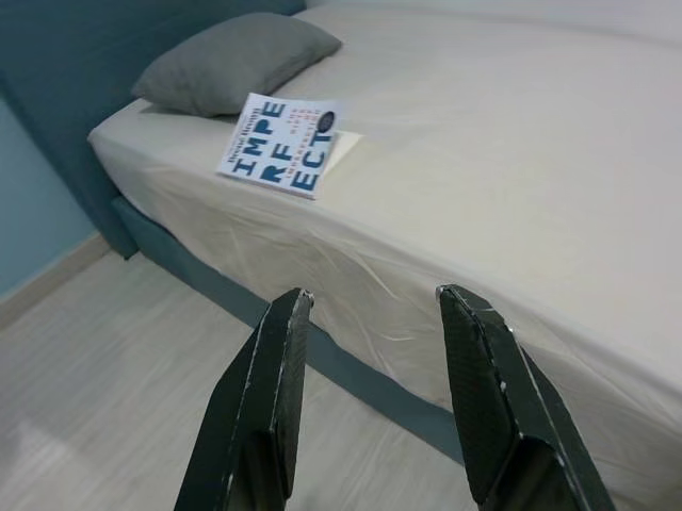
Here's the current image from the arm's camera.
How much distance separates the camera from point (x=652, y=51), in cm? Close to 83.5 centimeters.
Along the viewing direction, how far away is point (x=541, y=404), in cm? Around 7.2 centimeters.
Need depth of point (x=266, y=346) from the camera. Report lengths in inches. Somewhere near 3.3 inches.
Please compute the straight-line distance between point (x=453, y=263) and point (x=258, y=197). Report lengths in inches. Approximately 12.0 inches.
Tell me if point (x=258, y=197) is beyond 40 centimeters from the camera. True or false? true
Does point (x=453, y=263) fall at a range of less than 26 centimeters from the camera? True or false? false
